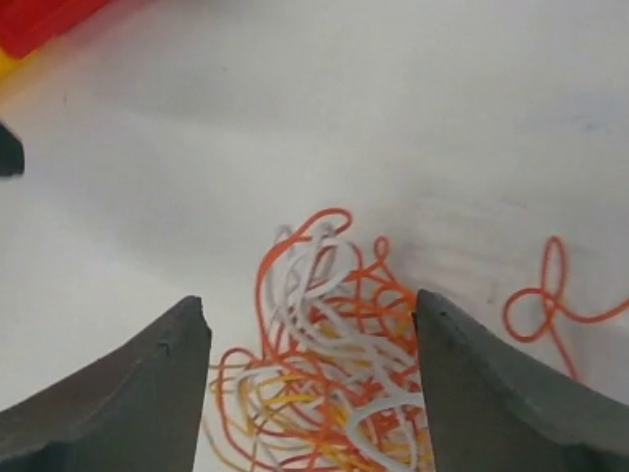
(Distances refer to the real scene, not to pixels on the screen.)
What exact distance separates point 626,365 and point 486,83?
11.6cm

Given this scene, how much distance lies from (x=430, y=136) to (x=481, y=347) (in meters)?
0.163

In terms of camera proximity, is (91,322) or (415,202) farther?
(91,322)

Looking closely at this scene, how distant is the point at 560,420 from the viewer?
77mm

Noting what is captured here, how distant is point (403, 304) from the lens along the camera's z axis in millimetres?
244

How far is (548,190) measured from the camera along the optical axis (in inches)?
9.01

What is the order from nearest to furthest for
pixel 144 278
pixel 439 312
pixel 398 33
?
pixel 439 312 → pixel 398 33 → pixel 144 278

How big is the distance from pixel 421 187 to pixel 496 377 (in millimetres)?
169

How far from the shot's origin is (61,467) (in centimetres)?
6.5

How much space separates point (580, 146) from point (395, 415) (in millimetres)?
116

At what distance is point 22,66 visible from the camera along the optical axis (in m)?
0.446

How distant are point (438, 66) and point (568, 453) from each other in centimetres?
22.2

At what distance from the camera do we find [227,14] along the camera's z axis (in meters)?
0.340

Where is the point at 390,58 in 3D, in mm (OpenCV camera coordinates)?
(33, -77, 277)

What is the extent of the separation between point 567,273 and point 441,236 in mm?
49

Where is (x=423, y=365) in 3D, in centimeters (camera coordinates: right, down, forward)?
(2.4, 2.9, 14.2)

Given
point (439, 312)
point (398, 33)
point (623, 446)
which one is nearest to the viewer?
point (623, 446)

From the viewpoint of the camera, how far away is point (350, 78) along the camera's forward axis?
28.7 centimetres

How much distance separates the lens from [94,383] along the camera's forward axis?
3.73 inches

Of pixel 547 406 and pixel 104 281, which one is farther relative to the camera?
pixel 104 281

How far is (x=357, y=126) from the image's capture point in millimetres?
280

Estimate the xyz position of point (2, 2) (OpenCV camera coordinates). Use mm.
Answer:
(-190, -142, 389)

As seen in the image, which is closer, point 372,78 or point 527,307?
point 527,307
